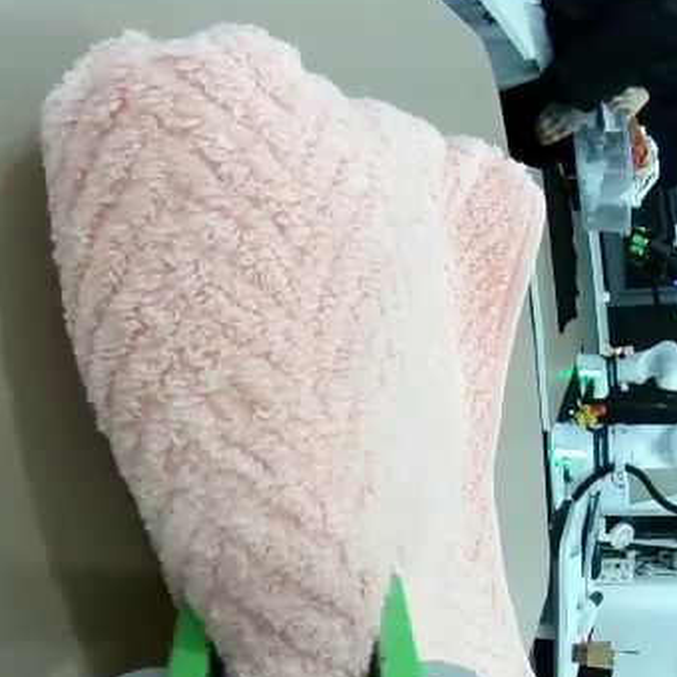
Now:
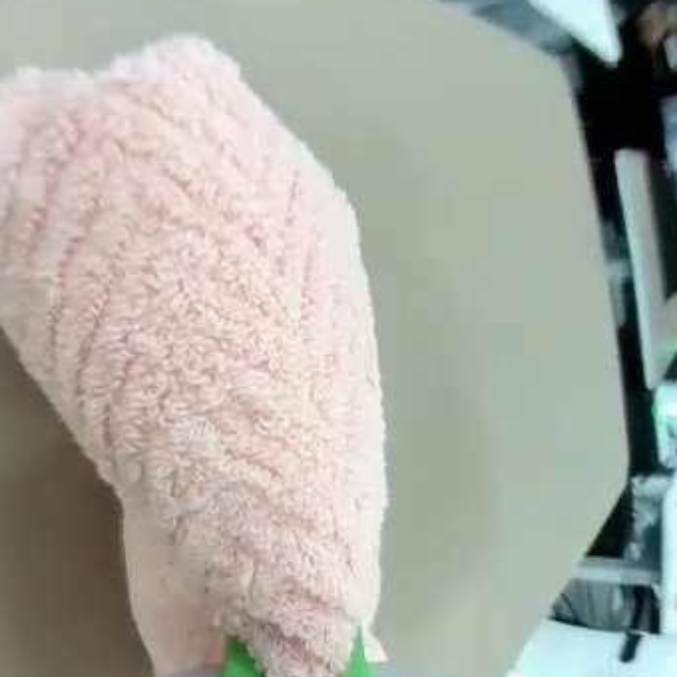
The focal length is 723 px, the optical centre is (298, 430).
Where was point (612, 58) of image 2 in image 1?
[527, 46]
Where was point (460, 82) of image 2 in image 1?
[355, 28]
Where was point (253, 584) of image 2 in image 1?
moved
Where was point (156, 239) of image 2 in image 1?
moved
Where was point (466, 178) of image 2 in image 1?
hidden
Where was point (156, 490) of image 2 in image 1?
moved
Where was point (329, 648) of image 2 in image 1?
moved
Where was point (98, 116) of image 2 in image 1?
moved
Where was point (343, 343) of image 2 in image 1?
moved
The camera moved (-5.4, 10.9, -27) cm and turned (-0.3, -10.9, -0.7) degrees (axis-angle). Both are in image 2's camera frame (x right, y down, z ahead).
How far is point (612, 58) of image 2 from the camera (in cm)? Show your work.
In image 1: (527, 46)
Lens distortion: too large to triangulate
Depth by eye ≈ 115.6 cm
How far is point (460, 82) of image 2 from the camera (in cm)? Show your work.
In image 1: (355, 28)
Lens distortion: too large to triangulate
Depth by eye ≈ 56.3 cm
